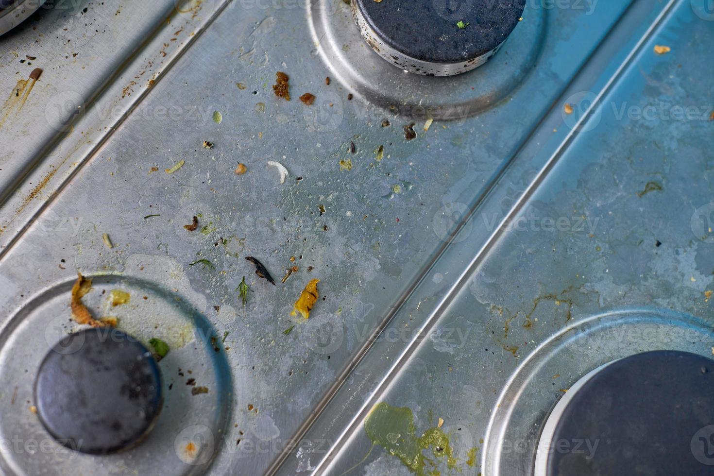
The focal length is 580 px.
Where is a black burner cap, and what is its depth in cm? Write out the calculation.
Location: (98, 392)
Edge pixels: (38, 413), (158, 370)
Size in the image = √((158 - 38)² + (413 - 370)²) = 127 px
True size ≈ 5.5 cm
Depth = focal length × true size / size in the image = 580 × 5.5 / 127 = 25.1 cm
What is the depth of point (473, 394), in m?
0.285
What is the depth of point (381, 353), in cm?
28.6
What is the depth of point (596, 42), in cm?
30.5
